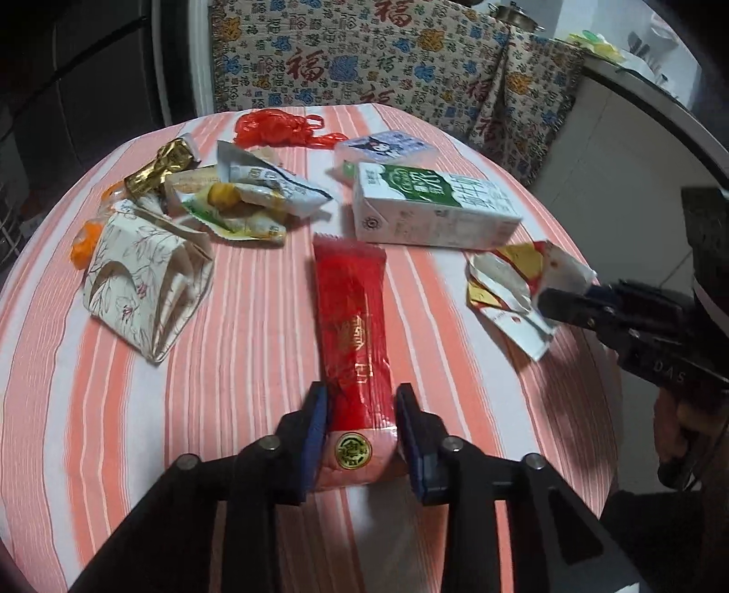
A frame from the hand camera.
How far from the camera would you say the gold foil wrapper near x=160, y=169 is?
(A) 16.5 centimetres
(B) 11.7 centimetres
(A)
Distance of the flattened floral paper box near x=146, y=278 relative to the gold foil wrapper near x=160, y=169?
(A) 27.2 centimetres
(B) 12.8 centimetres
(B)
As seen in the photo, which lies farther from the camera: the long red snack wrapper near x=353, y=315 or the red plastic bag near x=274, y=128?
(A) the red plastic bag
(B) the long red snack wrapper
(A)
